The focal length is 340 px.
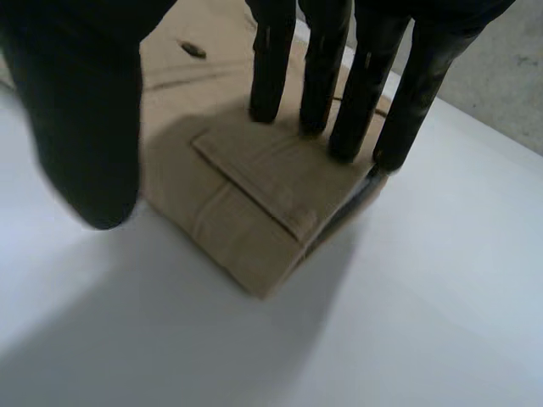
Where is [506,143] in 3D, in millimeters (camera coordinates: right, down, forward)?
(396, -95, 552)

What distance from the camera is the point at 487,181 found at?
1.418ft

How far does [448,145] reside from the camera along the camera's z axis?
1.546ft

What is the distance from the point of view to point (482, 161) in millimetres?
474

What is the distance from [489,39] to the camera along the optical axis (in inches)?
21.00

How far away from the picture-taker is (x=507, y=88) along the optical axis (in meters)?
0.551

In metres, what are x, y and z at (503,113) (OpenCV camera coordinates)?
(0.403, -0.150, 0.567)

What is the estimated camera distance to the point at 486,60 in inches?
21.55

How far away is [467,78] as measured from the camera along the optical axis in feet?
1.866

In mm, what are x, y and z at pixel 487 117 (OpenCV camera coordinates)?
(384, -146, 581)

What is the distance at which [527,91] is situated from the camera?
0.541m

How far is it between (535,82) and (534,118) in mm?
57

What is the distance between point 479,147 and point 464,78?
146 millimetres

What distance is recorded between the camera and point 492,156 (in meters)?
0.498
